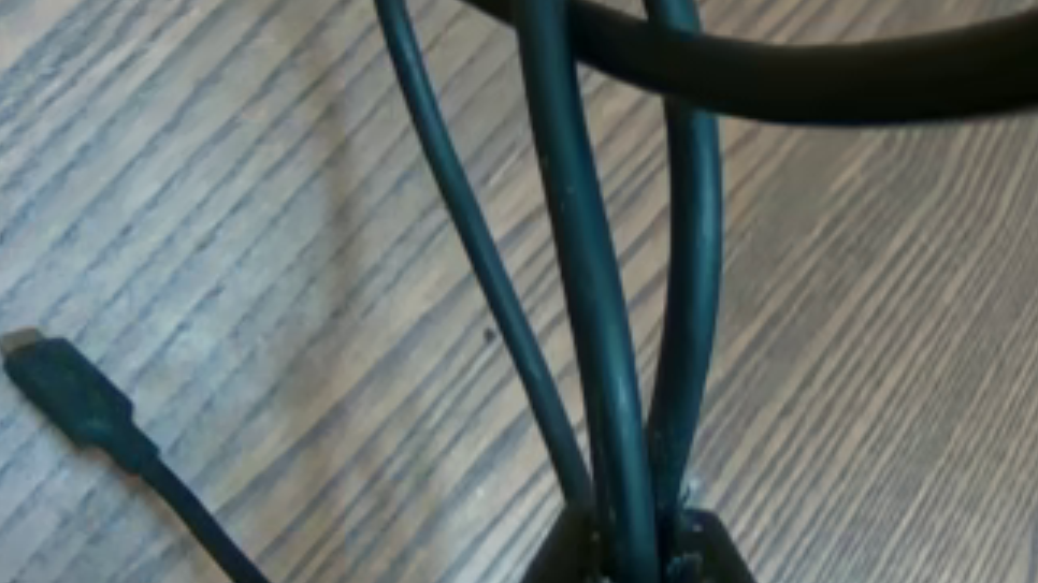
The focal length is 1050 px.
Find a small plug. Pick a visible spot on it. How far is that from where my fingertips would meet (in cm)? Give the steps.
Where the fingertips would meet: at (647, 556), depth: about 9.5 cm
Small plug: at (56, 375), depth: about 20.1 cm
Ahead = object depth - fingertip depth = 20.1 - 9.5 = 10.6 cm
Right of the fingertips: about -11.5 cm
Down from the fingertips: about 0.3 cm
Total distance = sqrt(ahead^2 + right^2 + down^2) = sqrt(10.6^2 + (-11.5)^2 + 0.3^2) = 15.6 cm
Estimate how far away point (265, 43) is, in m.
0.24
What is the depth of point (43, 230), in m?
0.21
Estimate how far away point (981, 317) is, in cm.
29.0
